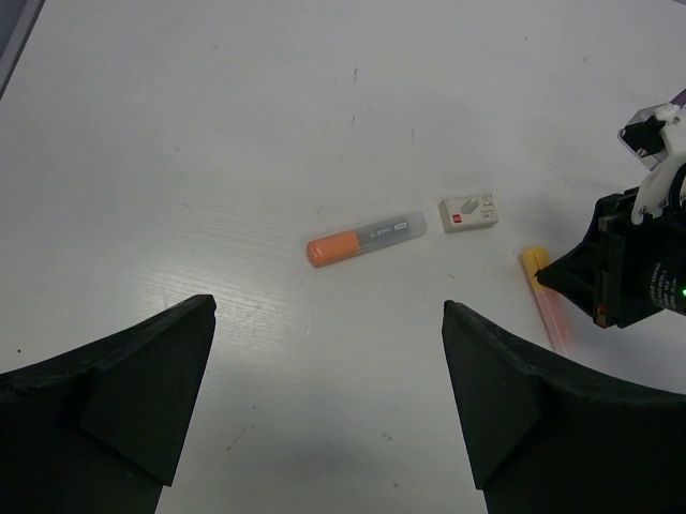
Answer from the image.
The physical length of the small white eraser located at (465, 213) comes to roughly 5.5 cm.
Measured across, the orange marker located at (327, 251) comes to 2.4 cm.
Width-wise, the small white eraser located at (465, 213) comes in at 3.1 cm.
The orange marker located at (327, 251) sits 37.2 cm from the camera.
